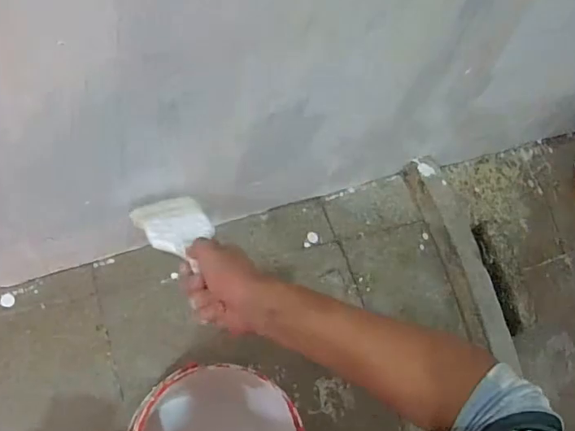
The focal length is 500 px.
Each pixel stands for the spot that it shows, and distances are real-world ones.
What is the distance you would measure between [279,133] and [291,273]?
251mm

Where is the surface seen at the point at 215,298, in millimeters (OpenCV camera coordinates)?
(-69, 79, 473)

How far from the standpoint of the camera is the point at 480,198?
1.047 meters

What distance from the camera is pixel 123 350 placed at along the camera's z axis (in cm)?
64.4

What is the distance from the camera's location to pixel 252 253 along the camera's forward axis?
0.772m

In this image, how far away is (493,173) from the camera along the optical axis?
3.597ft

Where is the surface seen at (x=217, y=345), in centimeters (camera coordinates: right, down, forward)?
(-9.7, 18.5, 69.5)

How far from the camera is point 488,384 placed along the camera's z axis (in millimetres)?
344

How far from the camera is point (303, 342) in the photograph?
0.417 m

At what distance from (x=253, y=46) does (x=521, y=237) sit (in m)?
0.855

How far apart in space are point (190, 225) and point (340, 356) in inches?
9.98

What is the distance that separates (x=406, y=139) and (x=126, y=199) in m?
0.478

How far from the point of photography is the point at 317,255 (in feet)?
2.659

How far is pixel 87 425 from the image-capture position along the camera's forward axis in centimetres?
57.3

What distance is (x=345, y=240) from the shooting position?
83.8cm

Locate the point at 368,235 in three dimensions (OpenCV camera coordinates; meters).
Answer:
(0.142, 0.032, 0.856)
